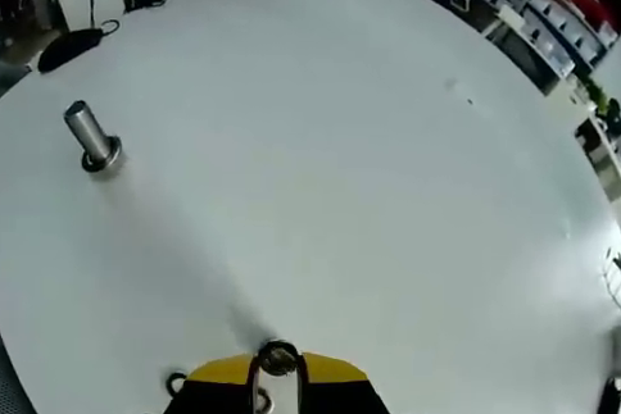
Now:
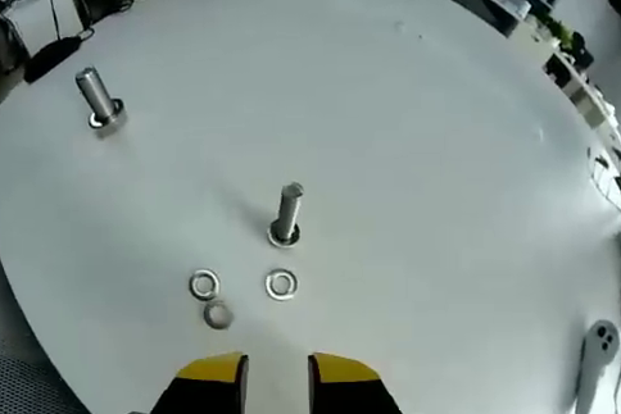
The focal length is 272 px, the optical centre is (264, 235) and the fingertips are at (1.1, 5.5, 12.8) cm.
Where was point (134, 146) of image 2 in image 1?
[127, 195]
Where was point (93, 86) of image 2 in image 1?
[84, 125]
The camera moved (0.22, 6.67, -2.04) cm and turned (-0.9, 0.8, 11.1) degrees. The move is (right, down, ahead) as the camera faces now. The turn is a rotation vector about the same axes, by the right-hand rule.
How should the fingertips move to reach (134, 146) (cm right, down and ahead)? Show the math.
In image 1: (127, 195)
Lens distortion: too large to triangulate
Depth ≈ 19.8 cm
Right of the camera ≈ -10.8 cm
Down from the camera ≈ -7.4 cm
Offset = (right, down, depth) - fingertips = (-10.8, -7.4, 19.8) - (1.1, 5.5, 12.8) = (-11.9, -12.9, 7.0) cm
Would the fingertips close on that exact spot? no
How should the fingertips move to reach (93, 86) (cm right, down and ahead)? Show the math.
In image 1: (84, 125)
Lens distortion: too large to triangulate
Depth ≈ 15.7 cm
Right of the camera ≈ -13.4 cm
Down from the camera ≈ -11.7 cm
Offset = (right, down, depth) - fingertips = (-13.4, -11.7, 15.7) - (1.1, 5.5, 12.8) = (-14.5, -17.2, 2.9) cm
Would the fingertips close on that exact spot? no
